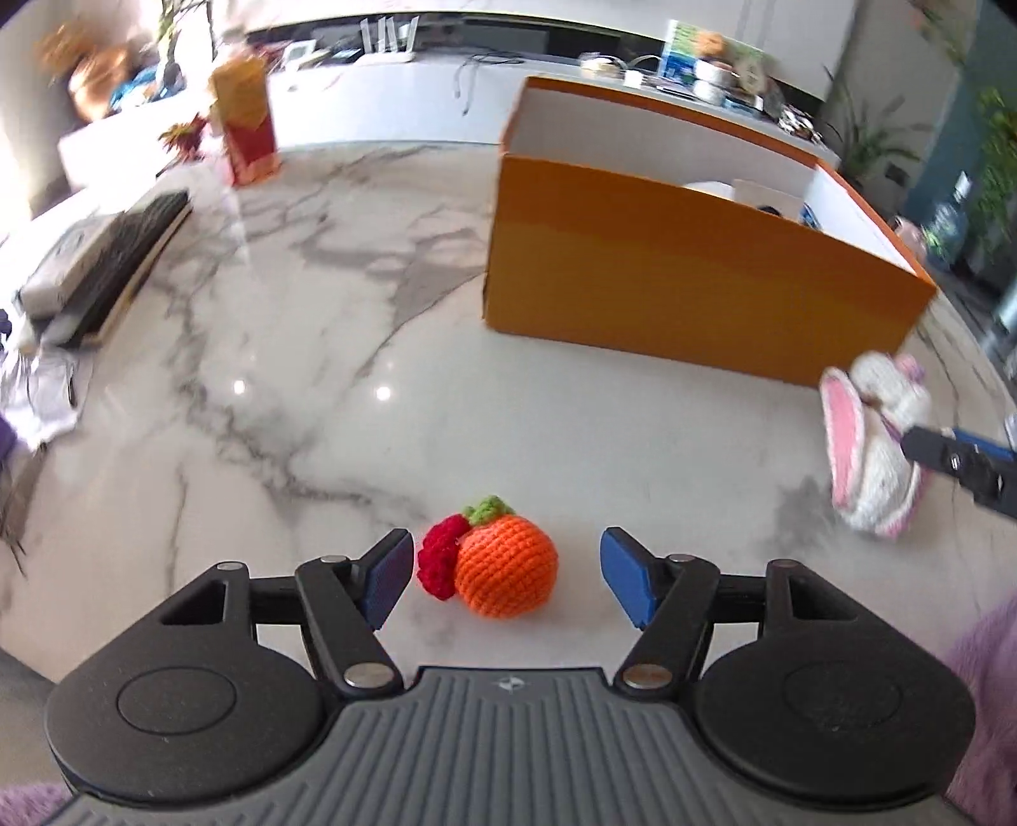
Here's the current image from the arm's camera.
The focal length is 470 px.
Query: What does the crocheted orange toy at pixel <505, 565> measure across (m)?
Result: roughly 0.052 m
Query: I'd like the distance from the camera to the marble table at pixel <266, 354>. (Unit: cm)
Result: Close to 26.0 cm.
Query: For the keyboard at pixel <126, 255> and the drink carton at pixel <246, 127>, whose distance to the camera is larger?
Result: The drink carton sits farther back.
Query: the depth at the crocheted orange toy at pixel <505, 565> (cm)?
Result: Its depth is about 16.5 cm.
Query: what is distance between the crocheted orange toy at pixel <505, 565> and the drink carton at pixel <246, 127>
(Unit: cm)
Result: Looks like 47.8 cm.
